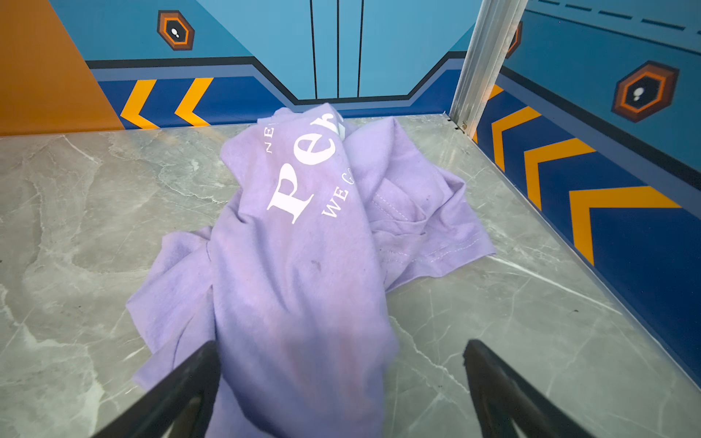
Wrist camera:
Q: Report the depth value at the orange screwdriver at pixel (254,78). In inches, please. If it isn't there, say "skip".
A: skip
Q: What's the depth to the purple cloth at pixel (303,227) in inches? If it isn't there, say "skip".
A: About 6.1 inches
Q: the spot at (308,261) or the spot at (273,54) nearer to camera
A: The spot at (308,261)
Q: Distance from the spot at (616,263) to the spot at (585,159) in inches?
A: About 4.2 inches
